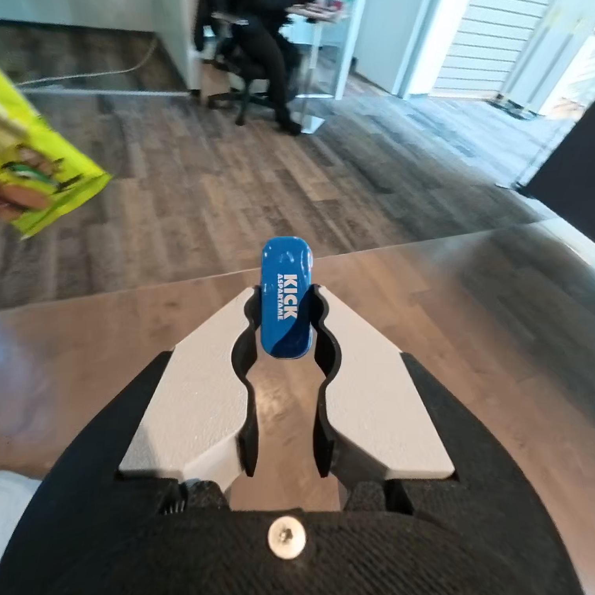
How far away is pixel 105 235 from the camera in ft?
5.489

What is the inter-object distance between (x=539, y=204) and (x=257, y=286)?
340.0 centimetres

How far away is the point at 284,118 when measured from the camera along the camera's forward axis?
2.854 m

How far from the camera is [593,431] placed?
1.357m

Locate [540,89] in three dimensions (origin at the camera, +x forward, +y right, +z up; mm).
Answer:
(4305, 3051, 2605)

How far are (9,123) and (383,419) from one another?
16.90 inches

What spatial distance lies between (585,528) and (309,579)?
5.337ft

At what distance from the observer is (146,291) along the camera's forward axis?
1.467m

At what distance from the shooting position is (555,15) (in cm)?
408.8

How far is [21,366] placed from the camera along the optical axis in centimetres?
112.6

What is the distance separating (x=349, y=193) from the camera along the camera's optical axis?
2401 millimetres

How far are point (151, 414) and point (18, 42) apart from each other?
5205 mm

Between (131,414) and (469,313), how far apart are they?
1919 millimetres

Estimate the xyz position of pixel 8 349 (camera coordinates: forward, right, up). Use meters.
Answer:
(1.162, -1.117, -0.202)

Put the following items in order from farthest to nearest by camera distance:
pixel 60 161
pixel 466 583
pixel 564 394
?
pixel 564 394, pixel 60 161, pixel 466 583

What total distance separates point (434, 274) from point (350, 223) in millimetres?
625

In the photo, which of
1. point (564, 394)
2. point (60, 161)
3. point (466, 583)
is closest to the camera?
point (466, 583)

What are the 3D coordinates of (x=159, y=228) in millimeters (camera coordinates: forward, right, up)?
(1789, -789, 387)

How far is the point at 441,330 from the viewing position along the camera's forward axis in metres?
1.613

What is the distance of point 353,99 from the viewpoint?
3.851 metres

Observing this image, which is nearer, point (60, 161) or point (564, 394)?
point (60, 161)

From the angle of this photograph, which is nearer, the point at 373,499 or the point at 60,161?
the point at 373,499
